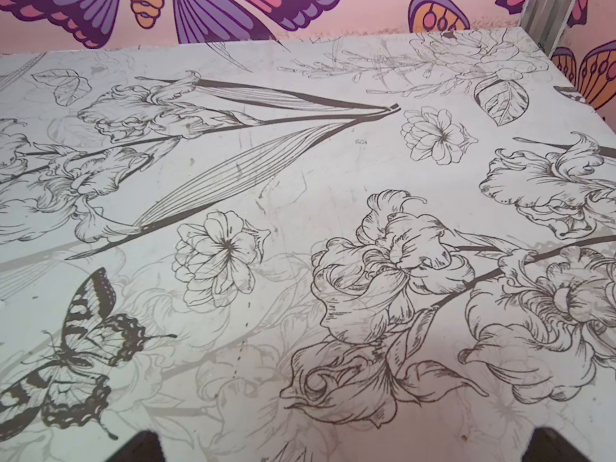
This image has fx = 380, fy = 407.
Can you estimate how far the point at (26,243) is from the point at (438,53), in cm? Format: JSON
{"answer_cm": 36.3}
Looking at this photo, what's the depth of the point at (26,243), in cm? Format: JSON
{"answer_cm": 24.1}
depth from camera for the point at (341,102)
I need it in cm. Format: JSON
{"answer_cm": 32.2}
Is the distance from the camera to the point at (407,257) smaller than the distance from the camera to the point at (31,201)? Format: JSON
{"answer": true}
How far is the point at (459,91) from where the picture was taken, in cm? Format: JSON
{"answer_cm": 32.6}
